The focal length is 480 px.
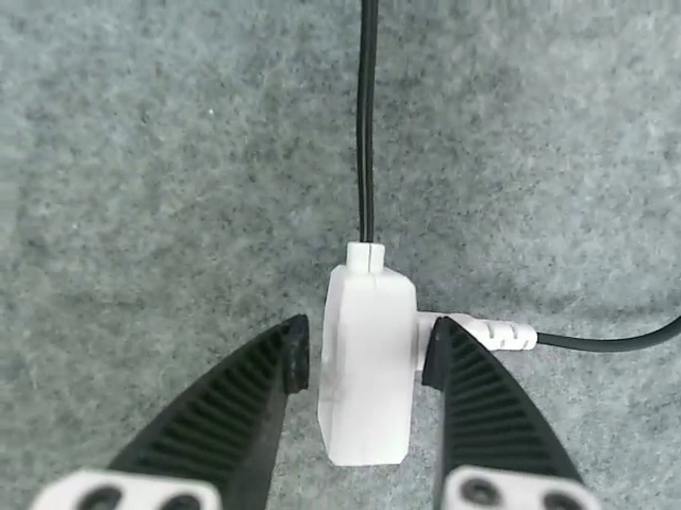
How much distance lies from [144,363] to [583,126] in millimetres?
164

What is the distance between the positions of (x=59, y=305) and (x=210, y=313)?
1.65 inches

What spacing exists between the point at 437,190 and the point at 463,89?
34 millimetres

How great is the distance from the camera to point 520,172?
166mm

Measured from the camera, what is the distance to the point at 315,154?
0.145 metres

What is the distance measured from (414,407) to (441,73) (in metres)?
0.111

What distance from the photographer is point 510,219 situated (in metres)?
0.167

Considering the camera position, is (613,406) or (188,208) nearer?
(188,208)

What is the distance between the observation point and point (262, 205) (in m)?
0.144

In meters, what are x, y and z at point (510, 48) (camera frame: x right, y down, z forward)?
(0.053, -0.069, 0.160)

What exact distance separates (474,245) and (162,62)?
0.113 metres

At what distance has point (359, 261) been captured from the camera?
125 millimetres

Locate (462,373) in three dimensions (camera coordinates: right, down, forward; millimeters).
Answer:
(25, 26, 107)

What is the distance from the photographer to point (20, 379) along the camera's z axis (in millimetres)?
139

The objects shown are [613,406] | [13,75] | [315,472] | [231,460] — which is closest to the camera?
[231,460]

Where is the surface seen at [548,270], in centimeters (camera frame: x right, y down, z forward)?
(7.1, 0.5, 17.2)

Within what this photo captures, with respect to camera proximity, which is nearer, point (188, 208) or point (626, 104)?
point (188, 208)

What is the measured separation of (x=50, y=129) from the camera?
0.435 feet

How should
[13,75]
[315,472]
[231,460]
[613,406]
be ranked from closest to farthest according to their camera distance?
[231,460] → [13,75] → [315,472] → [613,406]

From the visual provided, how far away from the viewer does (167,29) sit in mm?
135

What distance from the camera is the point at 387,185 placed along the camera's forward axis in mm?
158

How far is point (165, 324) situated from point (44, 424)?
4.6 centimetres

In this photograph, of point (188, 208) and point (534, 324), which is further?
point (534, 324)
